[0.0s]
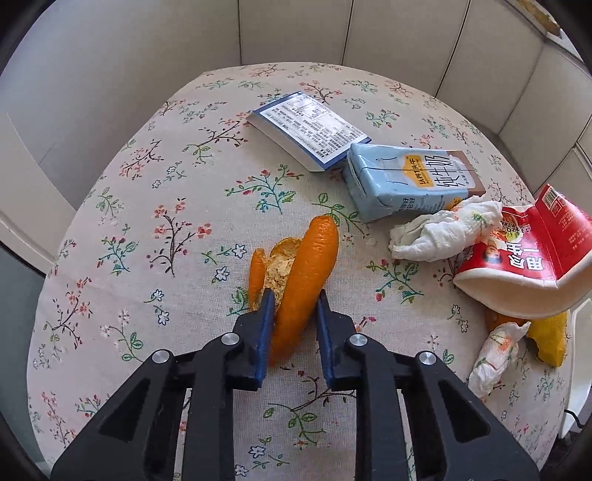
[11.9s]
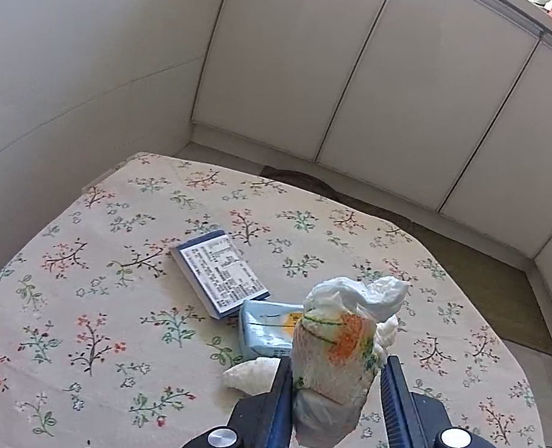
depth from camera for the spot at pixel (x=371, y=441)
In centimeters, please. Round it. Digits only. 26
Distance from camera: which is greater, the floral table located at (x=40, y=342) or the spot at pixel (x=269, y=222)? spot at pixel (x=269, y=222)
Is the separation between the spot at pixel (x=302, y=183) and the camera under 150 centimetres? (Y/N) Y
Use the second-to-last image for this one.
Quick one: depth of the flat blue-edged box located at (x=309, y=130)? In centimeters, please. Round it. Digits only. 17
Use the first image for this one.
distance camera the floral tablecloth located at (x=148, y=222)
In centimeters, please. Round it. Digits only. 15
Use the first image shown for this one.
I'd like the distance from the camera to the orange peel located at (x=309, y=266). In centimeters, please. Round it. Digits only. 11
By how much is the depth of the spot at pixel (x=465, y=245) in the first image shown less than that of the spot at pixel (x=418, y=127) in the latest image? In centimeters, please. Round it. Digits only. 82
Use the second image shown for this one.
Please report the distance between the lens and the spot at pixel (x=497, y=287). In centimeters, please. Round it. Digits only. 98
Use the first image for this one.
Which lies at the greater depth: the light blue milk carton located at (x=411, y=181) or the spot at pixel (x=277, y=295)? light blue milk carton located at (x=411, y=181)
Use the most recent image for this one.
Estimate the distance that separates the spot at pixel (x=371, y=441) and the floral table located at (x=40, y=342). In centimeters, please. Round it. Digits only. 29
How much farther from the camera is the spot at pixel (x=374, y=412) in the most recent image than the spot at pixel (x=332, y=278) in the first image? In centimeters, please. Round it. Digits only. 15
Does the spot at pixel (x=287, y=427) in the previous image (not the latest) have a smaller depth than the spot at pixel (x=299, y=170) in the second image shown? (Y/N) Y
